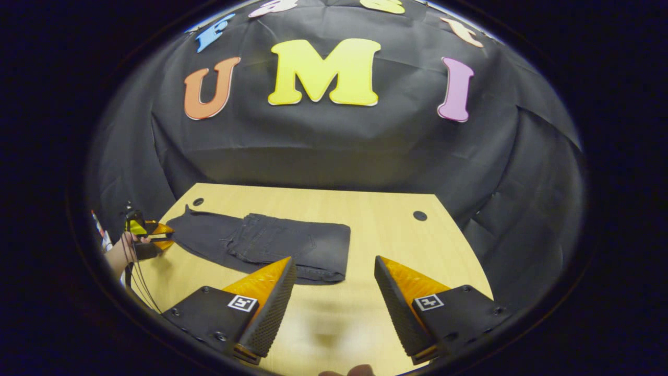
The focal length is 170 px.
Which one is more distant from the lens: pixel (x=306, y=186) or the wooden table near (x=396, y=240)?
pixel (x=306, y=186)
I need the depth offset of pixel (x=434, y=152) relative to pixel (x=360, y=243), please. Measure in mm. No need to be exact.
129 mm
What distance separates pixel (x=465, y=147) from the camera? Measure in mm. No need to be exact.
544 mm
